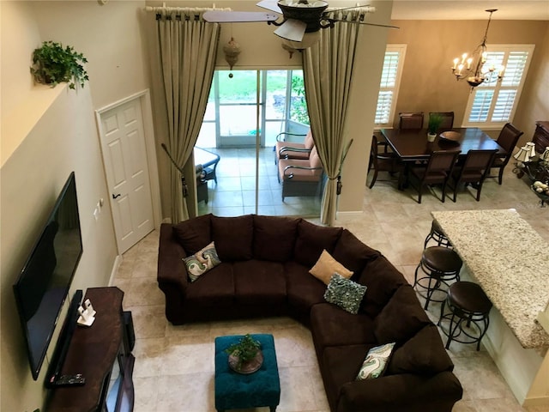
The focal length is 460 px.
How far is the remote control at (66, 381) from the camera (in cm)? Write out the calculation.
Edge pixels: (52, 382), (85, 380)
Actual size across the view ≈ 25.4 cm
Size in pixels = √((85 - 52)² + (382 - 380)²) = 33 px
Depth = focal length × actual size / size in pixels = 460 × 25.4 / 33 = 354.1 cm
